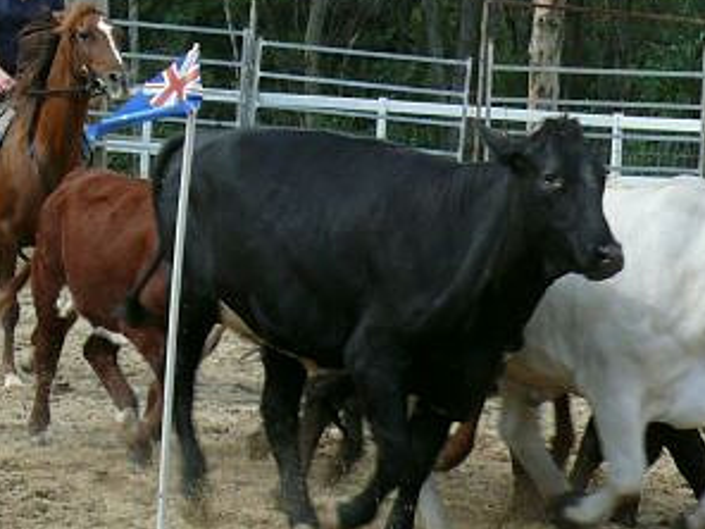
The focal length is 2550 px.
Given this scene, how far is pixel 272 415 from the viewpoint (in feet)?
30.1

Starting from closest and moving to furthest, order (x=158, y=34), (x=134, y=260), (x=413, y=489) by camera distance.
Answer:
(x=413, y=489), (x=134, y=260), (x=158, y=34)

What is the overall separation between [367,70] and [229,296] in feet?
126

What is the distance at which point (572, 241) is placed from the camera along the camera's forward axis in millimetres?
8052

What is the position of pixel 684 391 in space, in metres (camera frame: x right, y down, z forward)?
(1.13, 0.43, 8.76)

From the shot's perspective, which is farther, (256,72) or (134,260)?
(256,72)

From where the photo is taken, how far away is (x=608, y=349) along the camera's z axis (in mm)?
8678

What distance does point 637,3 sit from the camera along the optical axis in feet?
168

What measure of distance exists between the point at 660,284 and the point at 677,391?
0.37 metres

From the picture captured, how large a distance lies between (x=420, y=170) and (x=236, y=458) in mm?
2273

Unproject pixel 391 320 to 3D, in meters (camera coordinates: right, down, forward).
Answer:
(0.13, 0.18, 8.39)

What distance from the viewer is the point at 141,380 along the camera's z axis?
12.8 m

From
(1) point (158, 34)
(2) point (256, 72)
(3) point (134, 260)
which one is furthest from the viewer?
(1) point (158, 34)

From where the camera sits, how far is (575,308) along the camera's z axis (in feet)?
28.7

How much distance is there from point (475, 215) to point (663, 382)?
0.91 metres

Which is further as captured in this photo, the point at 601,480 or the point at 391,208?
the point at 601,480

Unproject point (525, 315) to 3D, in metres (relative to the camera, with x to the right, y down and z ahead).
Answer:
(0.56, 0.17, 8.39)

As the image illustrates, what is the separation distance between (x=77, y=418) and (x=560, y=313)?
330cm

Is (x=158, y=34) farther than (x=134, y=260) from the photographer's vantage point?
Yes

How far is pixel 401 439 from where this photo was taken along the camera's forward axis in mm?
8355

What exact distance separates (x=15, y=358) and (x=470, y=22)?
109ft

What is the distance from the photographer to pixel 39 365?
1067 centimetres

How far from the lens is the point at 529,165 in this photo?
826 cm
